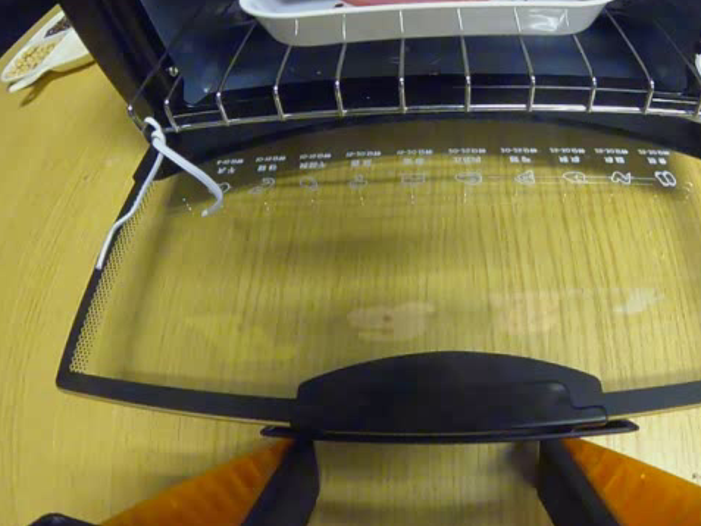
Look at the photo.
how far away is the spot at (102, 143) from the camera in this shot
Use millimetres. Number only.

268

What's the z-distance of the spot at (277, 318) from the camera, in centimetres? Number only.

18.4

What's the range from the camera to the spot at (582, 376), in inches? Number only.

5.7

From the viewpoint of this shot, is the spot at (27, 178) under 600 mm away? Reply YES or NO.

YES

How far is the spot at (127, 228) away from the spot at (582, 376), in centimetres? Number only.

21.7

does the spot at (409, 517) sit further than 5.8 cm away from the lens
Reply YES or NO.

YES

